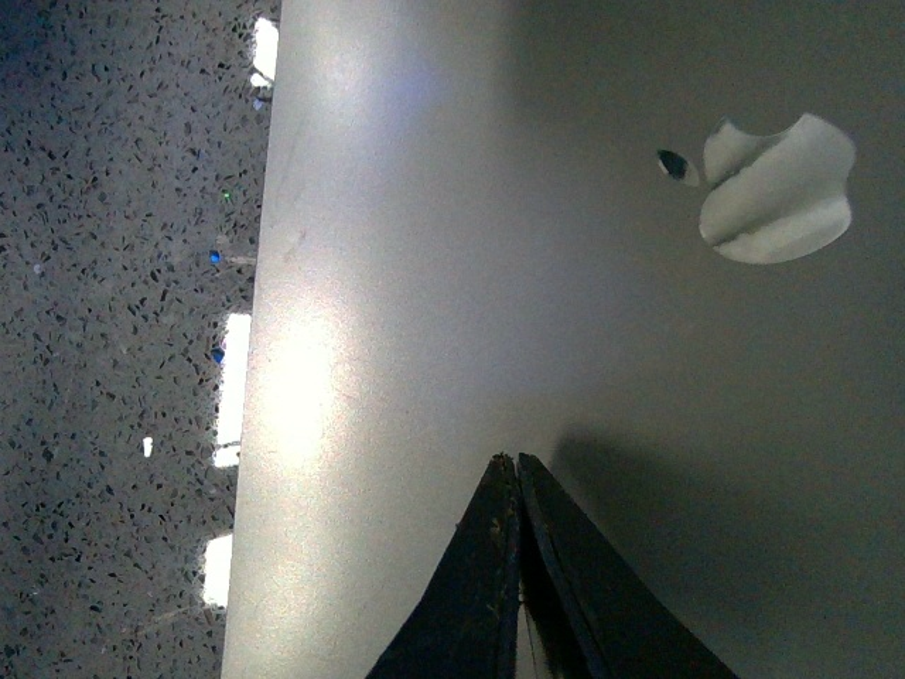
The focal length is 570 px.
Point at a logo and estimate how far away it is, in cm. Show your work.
Pixel: (777, 191)
Opposite edges: (710, 189), (844, 189)
Apparent size = 844 - 710 = 134 px
Actual size ≈ 2.5 cm
Depth = focal length · actual size / apparent size = 570 · 2.5 / 134 = 10.6 cm
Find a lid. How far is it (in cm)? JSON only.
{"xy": [426, 282], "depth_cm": 11.5}
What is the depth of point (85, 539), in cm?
15.3
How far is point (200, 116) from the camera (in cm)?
14.7
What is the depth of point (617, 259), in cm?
10.9
